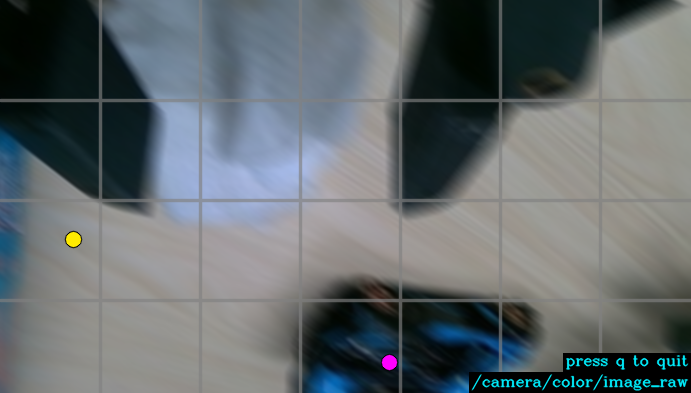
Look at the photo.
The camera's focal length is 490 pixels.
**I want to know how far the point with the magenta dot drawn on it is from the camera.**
241 millimetres

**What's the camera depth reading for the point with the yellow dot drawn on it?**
184 millimetres

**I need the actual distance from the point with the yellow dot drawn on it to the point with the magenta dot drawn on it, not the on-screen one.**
155 millimetres

